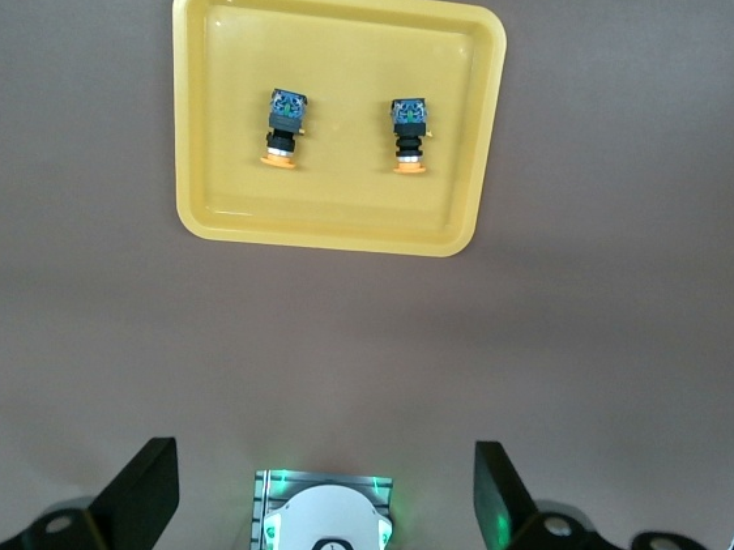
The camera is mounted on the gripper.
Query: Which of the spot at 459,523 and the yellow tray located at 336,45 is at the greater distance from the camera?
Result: the spot at 459,523
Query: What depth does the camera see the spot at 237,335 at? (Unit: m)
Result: 0.63 m
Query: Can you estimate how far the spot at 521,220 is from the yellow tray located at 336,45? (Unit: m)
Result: 0.29 m
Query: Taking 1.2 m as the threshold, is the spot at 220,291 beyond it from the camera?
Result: nope
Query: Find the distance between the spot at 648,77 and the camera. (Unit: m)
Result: 0.56 m
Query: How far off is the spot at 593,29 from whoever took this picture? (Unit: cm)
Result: 54 cm
